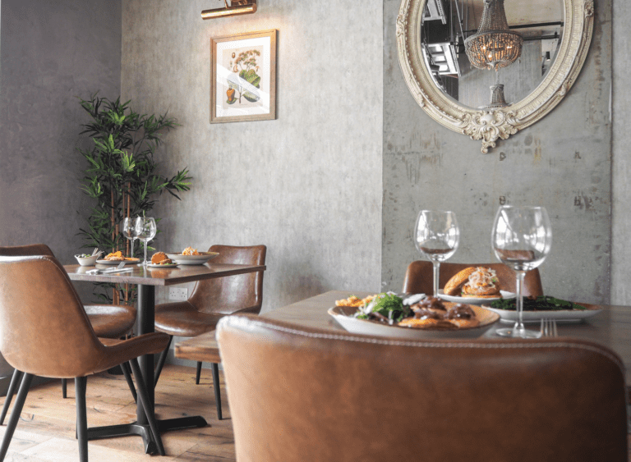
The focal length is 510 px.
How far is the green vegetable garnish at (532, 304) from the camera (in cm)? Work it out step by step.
Endpoints: (489, 305), (581, 305)
True size ≈ 22.2 cm
Size in pixels = 581 - 489 = 92 px
Depth = focal length * true size / size in pixels = 510 * 22.2 / 92 = 123.1 cm
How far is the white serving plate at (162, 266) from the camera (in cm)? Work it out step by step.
Endpoints: (146, 265), (177, 266)
True size ≈ 14.5 cm
Size in pixels = sqrt((177 - 146)^2 + (266 - 265)^2) = 31 px
Depth = focal length * true size / size in pixels = 510 * 14.5 / 31 = 238.5 cm
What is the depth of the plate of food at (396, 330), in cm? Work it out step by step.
Endpoints: (331, 316), (499, 317)
True size ≈ 31.4 cm
Size in pixels = sqrt((499 - 331)^2 + (317 - 316)^2) = 168 px
Depth = focal length * true size / size in pixels = 510 * 31.4 / 168 = 95.3 cm
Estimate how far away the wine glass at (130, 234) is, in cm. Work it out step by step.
Endpoints: (133, 217), (131, 257)
True size ≈ 19.1 cm
Size in pixels = sqrt((133 - 131)^2 + (257 - 217)^2) = 40 px
Depth = focal length * true size / size in pixels = 510 * 19.1 / 40 = 243.5 cm
